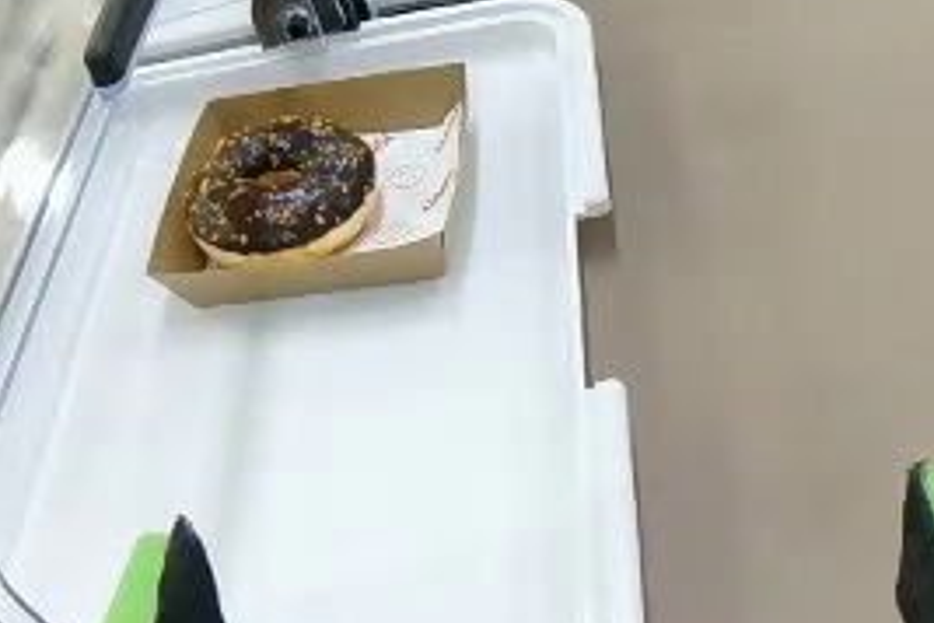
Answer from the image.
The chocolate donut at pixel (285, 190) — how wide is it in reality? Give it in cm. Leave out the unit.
9
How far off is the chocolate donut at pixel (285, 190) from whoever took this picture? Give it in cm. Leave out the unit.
59
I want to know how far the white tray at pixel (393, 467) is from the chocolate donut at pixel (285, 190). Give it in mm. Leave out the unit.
158
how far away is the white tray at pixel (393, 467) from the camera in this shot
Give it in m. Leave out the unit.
0.48
